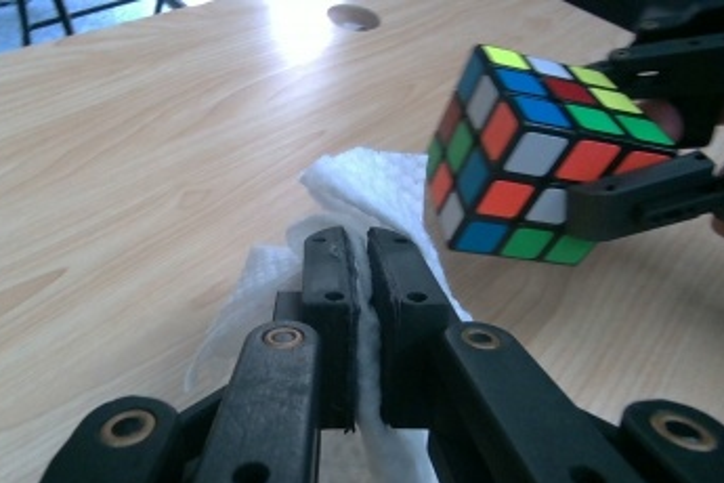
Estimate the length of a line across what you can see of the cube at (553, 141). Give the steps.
True span: about 7.4 cm
Endpoints: (526, 260), (571, 65)
Apparent span = sqrt((571 - 526)^2 + (260 - 65)^2) = 200 px
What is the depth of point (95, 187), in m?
0.246
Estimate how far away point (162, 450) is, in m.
0.054
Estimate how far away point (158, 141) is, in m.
0.275
